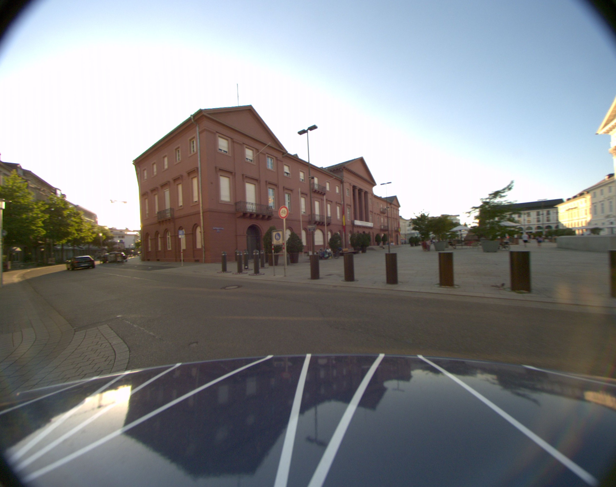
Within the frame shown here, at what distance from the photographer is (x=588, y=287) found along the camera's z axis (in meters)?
6.16

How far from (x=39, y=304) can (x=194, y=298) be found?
6233 millimetres

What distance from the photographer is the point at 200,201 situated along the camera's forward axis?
69.1 ft

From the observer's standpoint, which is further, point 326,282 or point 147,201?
point 147,201

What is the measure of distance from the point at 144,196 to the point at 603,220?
296 feet

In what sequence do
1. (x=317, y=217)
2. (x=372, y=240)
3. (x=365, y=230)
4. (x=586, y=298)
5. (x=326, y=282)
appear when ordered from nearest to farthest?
(x=586, y=298) < (x=326, y=282) < (x=317, y=217) < (x=365, y=230) < (x=372, y=240)

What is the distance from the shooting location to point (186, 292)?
329 inches

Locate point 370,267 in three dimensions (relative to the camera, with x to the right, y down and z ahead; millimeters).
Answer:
(3870, 1373, 13588)

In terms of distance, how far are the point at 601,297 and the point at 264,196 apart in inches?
1001

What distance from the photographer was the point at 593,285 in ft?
21.2

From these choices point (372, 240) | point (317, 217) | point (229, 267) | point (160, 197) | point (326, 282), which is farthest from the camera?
point (372, 240)

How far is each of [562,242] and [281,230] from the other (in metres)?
31.9

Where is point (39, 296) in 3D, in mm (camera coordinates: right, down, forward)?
(-11991, 2250, 9606)

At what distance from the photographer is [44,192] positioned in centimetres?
4863

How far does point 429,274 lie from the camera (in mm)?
9664

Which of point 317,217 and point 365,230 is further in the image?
point 365,230

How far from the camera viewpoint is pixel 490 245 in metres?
19.6

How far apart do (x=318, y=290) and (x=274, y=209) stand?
21.5 m

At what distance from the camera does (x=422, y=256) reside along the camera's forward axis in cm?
2069

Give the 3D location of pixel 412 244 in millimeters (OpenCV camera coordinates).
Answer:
(26728, -344, 55851)

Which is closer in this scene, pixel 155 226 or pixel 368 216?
pixel 155 226

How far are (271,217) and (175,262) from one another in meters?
11.8

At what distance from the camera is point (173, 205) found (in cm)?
2462
